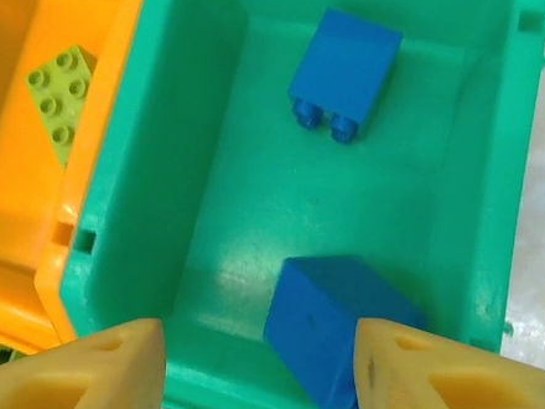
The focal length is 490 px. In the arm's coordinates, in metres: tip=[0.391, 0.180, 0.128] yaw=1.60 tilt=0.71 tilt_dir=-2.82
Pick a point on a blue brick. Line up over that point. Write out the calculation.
Blue brick: pixel (323, 295)
Going straight down, the gripper lands at: (304, 316)
Gap right in the image ≈ 0.006 m
Gap up in the image ≈ 0.006 m
Image right, in the arm's axes = (cos(yaw), sin(yaw)) = (cos(1.60), sin(1.60)) = (-0.029, 1.000)
Image up, in the arm's axes = (-sin(yaw), cos(yaw)) = (-1.000, -0.029)
Move = gap right · image right + gap up · image up = 0.006 · (-0.029, 1.000) + 0.006 · (-1.000, -0.029) = (-0.006, 0.006) m
New position = tip + move = (0.391, 0.180) + (-0.006, 0.006) = (0.385, 0.186) m
Distance to move = √((-0.006)² + 0.006²) = 0.008 m
Already lined up (within 0.02 m)? 0.008 < 0.02, so yes
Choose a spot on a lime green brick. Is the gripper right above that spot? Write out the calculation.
Lime green brick: pixel (60, 84)
Going straight down, the gripper lands at: (304, 316)
Gap right in the image ≈ -0.116 m
Gap up in the image ≈ 0.097 m
Image right, in the arm's axes = (cos(yaw), sin(yaw)) = (cos(1.60), sin(1.60)) = (-0.029, 1.000)
Image up, in the arm's axes = (-sin(yaw), cos(yaw)) = (-1.000, -0.029)
Move = gap right · image right + gap up · image up = -0.116 · (-0.029, 1.000) + 0.097 · (-1.000, -0.029) = (-0.094, -0.119) m
New position = tip + move = (0.391, 0.180) + (-0.094, -0.119) = (0.297, 0.061) m
Distance to move = √((-0.094)² + (-0.119)²) = 0.152 m
Lined up (within 0.02 m)? 0.152 ≥ 0.02, so no
